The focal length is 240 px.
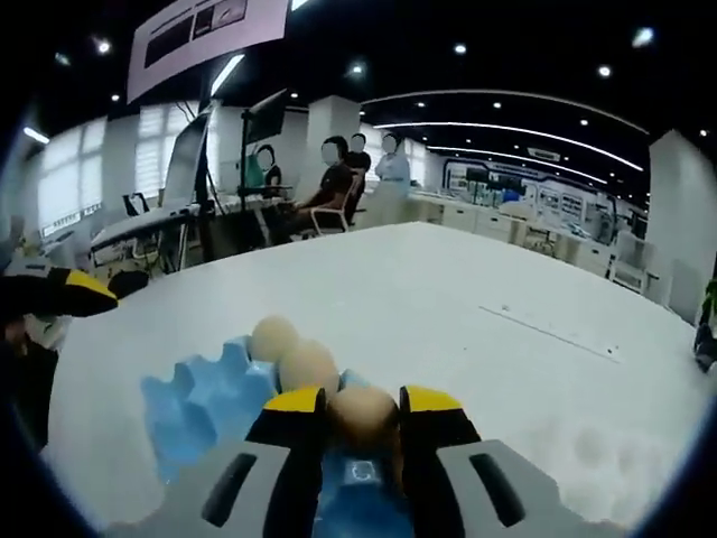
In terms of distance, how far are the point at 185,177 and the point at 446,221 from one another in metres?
2.548

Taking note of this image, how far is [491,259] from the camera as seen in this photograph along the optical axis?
550mm

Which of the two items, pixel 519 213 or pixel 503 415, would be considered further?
pixel 519 213

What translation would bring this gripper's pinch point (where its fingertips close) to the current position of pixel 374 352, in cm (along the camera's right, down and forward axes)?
(0.1, 1.9, 9.8)

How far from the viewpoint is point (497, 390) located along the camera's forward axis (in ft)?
0.567

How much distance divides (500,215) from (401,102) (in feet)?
11.429

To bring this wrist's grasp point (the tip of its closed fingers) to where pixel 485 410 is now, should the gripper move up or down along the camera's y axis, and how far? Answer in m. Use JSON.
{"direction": "down", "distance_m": 0.055}

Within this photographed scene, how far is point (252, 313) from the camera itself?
27.4 cm

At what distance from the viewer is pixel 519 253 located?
2.080 ft

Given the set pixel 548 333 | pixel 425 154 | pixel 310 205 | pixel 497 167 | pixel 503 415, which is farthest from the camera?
pixel 425 154

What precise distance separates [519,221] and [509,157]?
3.599 m

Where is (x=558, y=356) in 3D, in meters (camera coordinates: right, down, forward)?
(0.240, 0.097, 0.203)

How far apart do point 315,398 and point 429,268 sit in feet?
1.333

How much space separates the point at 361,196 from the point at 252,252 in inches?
117.79

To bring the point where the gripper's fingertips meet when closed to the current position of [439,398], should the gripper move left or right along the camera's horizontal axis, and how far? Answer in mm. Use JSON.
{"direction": "right", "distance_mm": 21}

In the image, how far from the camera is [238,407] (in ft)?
0.395

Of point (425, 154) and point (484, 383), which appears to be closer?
point (484, 383)

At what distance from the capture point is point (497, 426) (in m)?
0.137

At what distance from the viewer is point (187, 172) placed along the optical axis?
38.3cm

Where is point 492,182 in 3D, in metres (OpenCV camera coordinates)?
(3.006, -2.210, 4.556)

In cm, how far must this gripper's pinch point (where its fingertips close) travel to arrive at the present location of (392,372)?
8.1

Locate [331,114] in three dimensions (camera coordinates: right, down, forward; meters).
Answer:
(-0.550, -2.860, 3.417)

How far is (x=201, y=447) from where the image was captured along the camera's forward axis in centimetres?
8.8

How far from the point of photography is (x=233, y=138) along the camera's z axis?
11.039 feet

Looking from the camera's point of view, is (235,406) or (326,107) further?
(326,107)

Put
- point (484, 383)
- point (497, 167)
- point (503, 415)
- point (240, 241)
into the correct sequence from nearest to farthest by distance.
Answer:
point (503, 415) < point (484, 383) < point (240, 241) < point (497, 167)

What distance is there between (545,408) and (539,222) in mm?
2793
